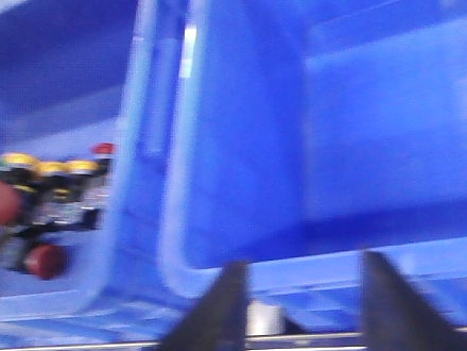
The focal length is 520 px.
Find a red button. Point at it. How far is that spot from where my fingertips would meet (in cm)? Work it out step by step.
Where the fingertips would meet: at (304, 294), depth ≈ 11.7 cm
Red button: at (46, 262), depth ≈ 52.6 cm
Forward = object depth - fingertip depth = 52.6 - 11.7 = 40.9 cm
Right of the fingertips ≈ -25.6 cm
Down from the fingertips ≈ 7.8 cm
Distance = √(forward² + right² + down²) = √(40.9² + (-25.6)² + 7.8²) = 48.9 cm
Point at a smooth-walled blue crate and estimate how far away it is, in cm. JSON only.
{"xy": [409, 88], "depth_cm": 45.6}
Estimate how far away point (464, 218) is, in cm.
38.6
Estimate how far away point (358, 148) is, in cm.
45.5
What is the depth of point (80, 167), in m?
0.54
